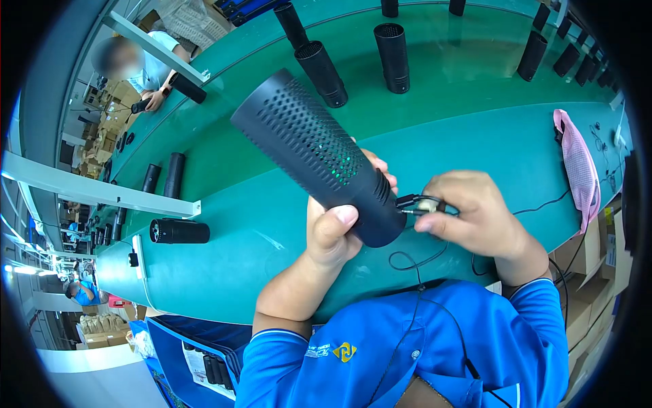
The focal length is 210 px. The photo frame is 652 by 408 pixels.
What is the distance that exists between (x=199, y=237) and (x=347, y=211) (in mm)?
466

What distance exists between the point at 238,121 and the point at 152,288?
865mm

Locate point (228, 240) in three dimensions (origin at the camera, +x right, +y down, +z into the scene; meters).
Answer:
(-0.225, 0.089, 0.470)

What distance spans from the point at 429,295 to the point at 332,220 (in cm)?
19.9

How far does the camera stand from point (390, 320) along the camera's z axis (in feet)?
0.727

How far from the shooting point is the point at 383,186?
0.536ft

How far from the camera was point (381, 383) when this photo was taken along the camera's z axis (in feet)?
0.444

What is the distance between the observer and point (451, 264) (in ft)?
1.026

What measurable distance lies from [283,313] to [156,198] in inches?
19.86

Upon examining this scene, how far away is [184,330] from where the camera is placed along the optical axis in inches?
22.25

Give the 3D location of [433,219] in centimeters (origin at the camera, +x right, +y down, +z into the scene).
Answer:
(9.3, 1.3, 15.4)

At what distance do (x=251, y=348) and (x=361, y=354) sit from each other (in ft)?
0.516

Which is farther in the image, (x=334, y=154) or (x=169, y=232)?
(x=169, y=232)

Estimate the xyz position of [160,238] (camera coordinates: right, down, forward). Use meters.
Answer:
(-0.342, 0.075, 0.344)

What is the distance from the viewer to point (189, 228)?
17.19 inches

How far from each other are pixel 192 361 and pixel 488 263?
48.06 inches

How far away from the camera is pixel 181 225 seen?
0.409 metres

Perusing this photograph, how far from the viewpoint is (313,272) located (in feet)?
0.757

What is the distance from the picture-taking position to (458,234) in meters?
0.150
